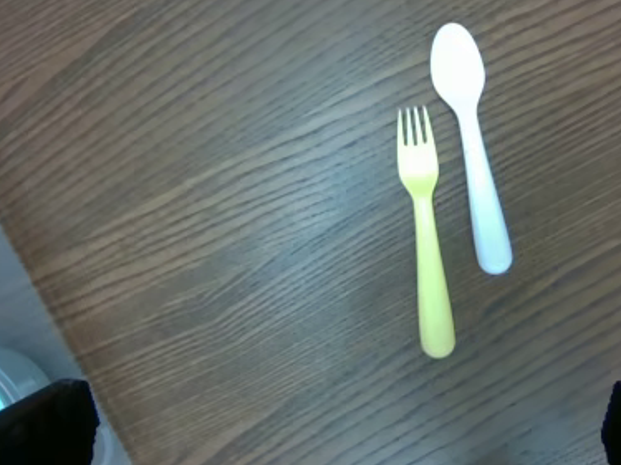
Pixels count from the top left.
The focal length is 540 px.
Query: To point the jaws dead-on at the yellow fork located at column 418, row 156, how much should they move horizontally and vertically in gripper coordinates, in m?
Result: right by 0.048 and down by 0.039
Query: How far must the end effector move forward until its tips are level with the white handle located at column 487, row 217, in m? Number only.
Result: 0.239
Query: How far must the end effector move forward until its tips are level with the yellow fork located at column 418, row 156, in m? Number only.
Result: 0.259
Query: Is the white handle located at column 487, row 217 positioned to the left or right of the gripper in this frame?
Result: right
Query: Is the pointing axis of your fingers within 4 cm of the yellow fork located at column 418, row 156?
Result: no
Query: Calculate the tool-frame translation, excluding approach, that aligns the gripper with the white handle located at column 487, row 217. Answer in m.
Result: right by 0.091 and down by 0.072
